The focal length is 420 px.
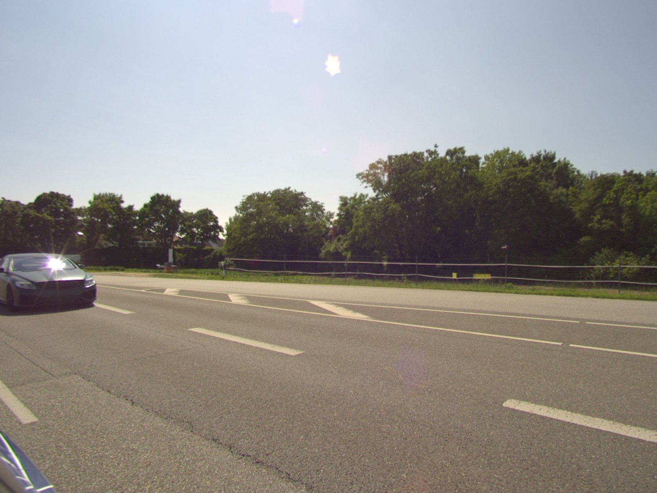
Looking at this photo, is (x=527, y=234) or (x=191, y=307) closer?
(x=191, y=307)

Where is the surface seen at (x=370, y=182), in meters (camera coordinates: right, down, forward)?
(5.18, -7.65, 51.21)

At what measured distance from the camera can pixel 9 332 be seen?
8.05 m

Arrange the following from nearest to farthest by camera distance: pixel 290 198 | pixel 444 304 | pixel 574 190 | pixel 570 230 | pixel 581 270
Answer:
pixel 444 304
pixel 581 270
pixel 570 230
pixel 574 190
pixel 290 198

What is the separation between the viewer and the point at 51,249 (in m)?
69.0

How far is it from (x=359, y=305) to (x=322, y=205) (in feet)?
227

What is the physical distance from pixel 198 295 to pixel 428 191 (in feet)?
125

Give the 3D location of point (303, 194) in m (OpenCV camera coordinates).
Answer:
(-4.35, -8.93, 74.06)

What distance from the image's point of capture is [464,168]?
157 ft

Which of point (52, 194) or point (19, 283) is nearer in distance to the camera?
point (19, 283)

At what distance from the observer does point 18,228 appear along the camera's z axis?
2717 inches

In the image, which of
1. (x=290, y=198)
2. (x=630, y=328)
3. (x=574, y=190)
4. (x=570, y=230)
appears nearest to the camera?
(x=630, y=328)

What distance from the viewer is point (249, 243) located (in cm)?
6970

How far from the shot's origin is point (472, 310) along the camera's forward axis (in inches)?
387

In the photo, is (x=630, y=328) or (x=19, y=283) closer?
(x=630, y=328)

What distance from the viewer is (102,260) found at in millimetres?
80933

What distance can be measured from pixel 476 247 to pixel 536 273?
8366 millimetres

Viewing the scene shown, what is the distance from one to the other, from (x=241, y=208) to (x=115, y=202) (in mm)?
25184

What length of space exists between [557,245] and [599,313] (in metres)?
39.6

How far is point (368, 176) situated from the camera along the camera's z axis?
51.5m

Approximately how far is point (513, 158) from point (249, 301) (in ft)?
175

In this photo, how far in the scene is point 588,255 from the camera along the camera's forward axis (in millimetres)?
38795

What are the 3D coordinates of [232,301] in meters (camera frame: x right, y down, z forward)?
(-2.77, 1.55, 12.28)
